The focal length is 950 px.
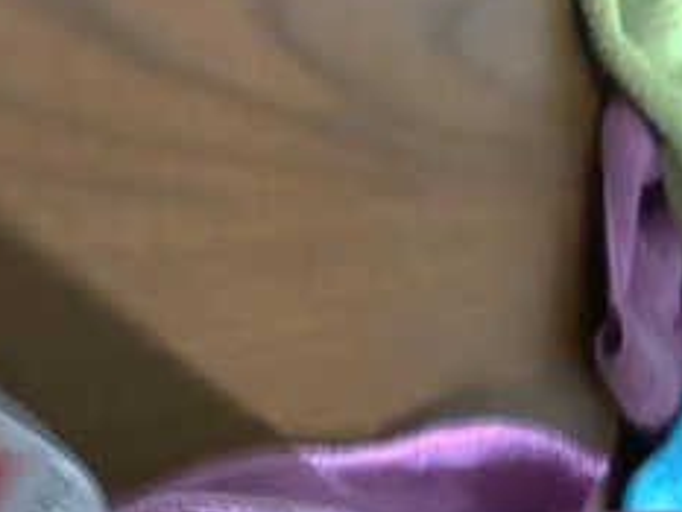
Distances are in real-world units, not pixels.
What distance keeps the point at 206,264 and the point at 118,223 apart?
0.030m

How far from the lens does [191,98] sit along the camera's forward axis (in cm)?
22.8

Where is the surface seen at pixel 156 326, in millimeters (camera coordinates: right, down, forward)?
(-42, 16, 209)

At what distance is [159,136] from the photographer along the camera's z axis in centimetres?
21.6

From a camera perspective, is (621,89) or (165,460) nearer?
(165,460)

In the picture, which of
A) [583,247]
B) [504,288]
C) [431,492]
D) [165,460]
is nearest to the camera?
[165,460]

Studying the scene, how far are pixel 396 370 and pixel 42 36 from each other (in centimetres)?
15.4

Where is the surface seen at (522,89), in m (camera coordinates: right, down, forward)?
(0.071, -0.068, 0.405)

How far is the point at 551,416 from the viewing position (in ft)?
1.285

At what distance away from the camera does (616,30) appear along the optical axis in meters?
0.454

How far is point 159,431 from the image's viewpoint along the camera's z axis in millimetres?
206

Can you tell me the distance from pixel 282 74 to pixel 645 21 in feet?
0.865

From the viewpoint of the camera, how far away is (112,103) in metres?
0.205

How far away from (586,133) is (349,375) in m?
0.241

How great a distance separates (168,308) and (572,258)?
25.6 centimetres

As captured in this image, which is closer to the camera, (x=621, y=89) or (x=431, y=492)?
(x=431, y=492)

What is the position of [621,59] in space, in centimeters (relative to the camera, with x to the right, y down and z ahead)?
(12.2, -8.8, 45.6)

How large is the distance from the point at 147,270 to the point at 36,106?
0.146 feet

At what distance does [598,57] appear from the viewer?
49.0 cm

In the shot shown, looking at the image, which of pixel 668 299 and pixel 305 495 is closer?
pixel 305 495

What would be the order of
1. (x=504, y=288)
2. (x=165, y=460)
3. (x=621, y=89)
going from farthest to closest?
(x=621, y=89)
(x=504, y=288)
(x=165, y=460)

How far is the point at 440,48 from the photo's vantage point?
0.347 meters

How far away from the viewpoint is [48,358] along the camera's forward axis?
0.182 metres
